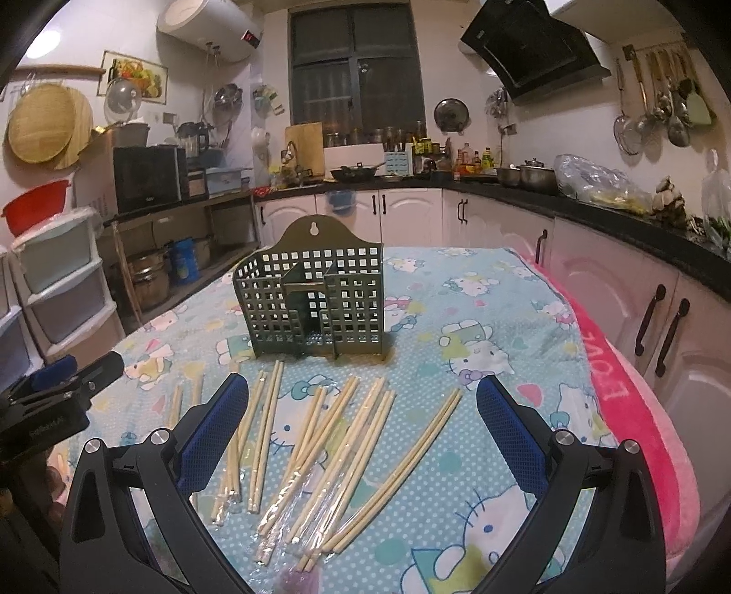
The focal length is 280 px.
[request] please estimate depth for the surface at (x=273, y=236)
[reply] About 1.83 m
[request] Depth reading at the surface at (x=421, y=342)?
[reply] About 0.35 m
[request] Taking 1 m as the threshold, is the surface at (x=389, y=185) beyond it from the camera? Answer yes or no.
[reply] Yes
[request] I'd like to know the distance between the surface at (x=273, y=236) and the surface at (x=423, y=66).
[reply] About 1.91 m
[request] i need the depth for the surface at (x=478, y=490)
[reply] About 0.16 m
[request] What's the range from the camera to the surface at (x=246, y=211)?
[reply] About 1.74 m
